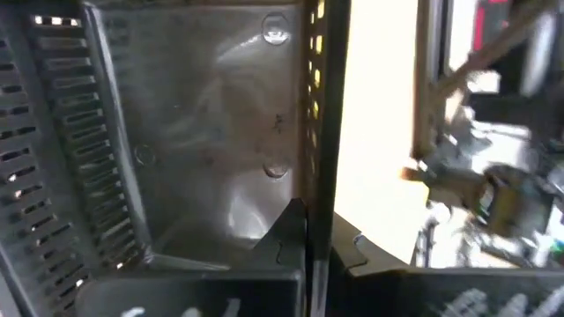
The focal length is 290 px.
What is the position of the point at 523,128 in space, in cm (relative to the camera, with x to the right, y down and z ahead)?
(49.0, -6.4, 56.7)

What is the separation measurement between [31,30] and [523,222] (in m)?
0.483

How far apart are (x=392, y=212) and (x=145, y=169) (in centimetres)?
29.7

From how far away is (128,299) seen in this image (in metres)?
0.035

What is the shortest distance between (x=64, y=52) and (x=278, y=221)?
6.15 inches

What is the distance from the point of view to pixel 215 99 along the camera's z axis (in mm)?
179

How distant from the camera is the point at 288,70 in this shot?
169 millimetres

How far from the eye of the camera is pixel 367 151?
0.337 meters

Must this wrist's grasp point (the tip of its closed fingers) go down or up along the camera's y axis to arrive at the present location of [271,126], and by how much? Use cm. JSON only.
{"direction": "up", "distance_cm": 4.0}

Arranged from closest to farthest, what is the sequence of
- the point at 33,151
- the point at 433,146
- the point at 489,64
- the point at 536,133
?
the point at 33,151, the point at 489,64, the point at 433,146, the point at 536,133

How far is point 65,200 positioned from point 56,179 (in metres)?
0.013

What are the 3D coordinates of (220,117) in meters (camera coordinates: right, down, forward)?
(-0.038, -0.027, 0.183)

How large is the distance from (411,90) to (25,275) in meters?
0.407

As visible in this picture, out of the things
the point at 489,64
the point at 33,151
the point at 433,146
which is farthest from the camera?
the point at 433,146

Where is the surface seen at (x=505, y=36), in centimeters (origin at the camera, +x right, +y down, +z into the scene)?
(23.3, -12.8, 29.1)

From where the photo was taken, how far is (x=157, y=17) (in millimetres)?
165

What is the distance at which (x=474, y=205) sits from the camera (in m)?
0.379

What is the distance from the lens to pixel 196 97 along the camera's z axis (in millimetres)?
179

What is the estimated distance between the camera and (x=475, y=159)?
0.471 meters

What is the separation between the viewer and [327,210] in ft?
0.241

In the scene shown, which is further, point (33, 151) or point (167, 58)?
point (167, 58)

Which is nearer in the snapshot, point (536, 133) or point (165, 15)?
point (165, 15)

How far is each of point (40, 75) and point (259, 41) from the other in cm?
11.5

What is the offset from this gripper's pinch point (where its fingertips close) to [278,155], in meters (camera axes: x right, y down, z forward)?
(-0.011, -0.021, 0.078)

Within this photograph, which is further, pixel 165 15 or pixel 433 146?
pixel 433 146

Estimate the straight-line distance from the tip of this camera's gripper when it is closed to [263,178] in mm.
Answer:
87

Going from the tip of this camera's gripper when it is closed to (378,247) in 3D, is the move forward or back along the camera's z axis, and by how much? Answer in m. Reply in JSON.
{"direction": "back", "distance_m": 0.042}
